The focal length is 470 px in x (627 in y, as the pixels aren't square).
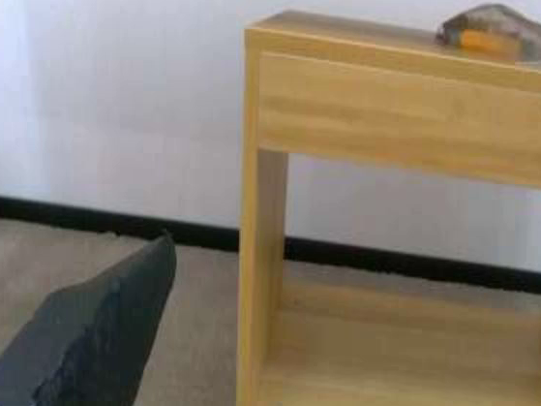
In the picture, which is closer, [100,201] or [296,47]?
[296,47]

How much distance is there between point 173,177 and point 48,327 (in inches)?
46.47

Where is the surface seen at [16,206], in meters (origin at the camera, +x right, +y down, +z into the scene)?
(-0.665, 0.012, 1.338)

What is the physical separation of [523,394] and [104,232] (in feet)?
3.439

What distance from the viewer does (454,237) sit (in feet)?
3.847

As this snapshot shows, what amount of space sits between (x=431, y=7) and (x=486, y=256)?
0.494 metres

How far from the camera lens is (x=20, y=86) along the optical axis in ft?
4.133

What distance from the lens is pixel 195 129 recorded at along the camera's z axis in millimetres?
1210

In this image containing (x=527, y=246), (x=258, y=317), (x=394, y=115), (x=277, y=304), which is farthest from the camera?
(x=527, y=246)

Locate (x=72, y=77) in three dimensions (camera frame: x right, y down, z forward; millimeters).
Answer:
(-475, -226, 1231)

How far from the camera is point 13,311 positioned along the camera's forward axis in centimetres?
97.2

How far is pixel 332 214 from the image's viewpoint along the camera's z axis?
47.45 inches

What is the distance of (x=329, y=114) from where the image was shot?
49.0 cm

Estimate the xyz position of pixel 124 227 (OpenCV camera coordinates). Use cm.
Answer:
(-38.1, 5.1, 130.1)

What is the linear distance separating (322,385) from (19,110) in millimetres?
974

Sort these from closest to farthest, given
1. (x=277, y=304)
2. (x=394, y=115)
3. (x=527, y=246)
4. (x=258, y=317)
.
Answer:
(x=394, y=115) → (x=258, y=317) → (x=277, y=304) → (x=527, y=246)

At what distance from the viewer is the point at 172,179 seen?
1.255 meters

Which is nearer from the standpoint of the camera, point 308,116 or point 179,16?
point 308,116

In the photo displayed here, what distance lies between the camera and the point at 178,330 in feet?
3.164

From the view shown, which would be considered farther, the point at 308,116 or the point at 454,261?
the point at 454,261

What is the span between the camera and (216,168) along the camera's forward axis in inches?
48.31

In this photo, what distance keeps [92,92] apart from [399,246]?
0.819 meters

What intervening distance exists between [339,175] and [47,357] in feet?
3.658
